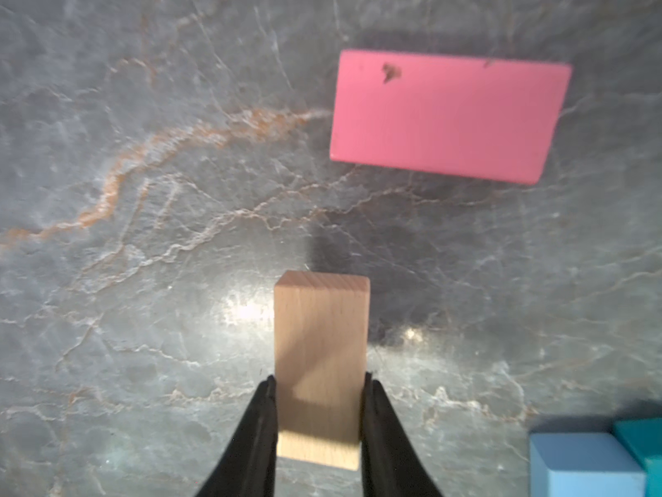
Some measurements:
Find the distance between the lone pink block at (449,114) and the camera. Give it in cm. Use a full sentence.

Relative to the camera, the lone pink block at (449,114) sits at a depth of 8.0 centimetres.

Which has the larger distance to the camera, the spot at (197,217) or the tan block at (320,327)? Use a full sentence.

Seen from the camera, of the spot at (197,217) and the tan block at (320,327) the further one is the spot at (197,217).

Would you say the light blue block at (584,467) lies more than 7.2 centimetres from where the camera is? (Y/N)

Y

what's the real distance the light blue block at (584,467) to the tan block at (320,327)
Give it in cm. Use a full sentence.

The vector from the light blue block at (584,467) to the tan block at (320,327) has a length of 10.8 centimetres.

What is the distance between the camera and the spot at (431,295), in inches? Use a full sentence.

The spot at (431,295) lies at roughly 4.3 inches from the camera.

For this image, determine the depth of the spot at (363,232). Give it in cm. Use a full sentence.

In this image, the depth of the spot at (363,232) is roughly 10.6 centimetres.

